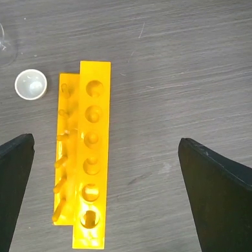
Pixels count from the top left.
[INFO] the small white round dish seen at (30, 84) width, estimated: 5 centimetres
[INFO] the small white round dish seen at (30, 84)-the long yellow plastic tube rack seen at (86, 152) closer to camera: the long yellow plastic tube rack
